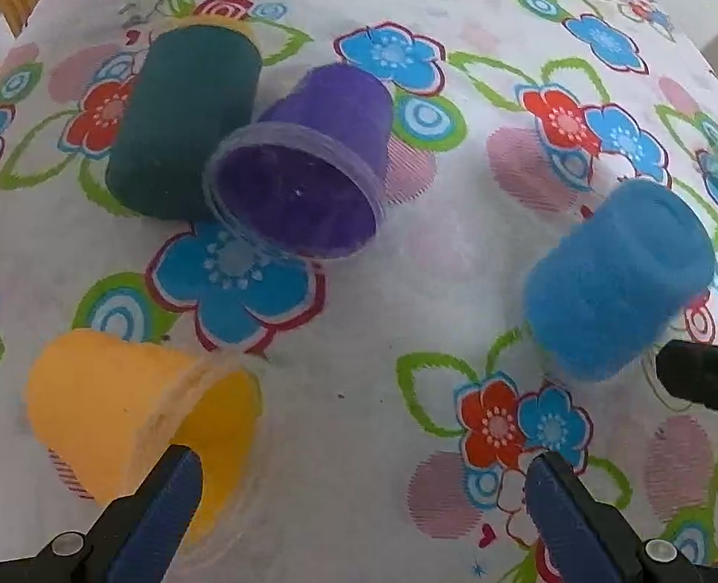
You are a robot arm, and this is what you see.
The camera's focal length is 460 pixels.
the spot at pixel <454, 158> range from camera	0.249 m.
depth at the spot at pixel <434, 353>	0.203 m.
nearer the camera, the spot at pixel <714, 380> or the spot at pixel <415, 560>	The spot at pixel <714, 380>.
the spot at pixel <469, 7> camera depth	0.324 m.
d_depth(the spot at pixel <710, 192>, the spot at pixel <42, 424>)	0.138 m.
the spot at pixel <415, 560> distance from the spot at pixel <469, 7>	0.393 m.
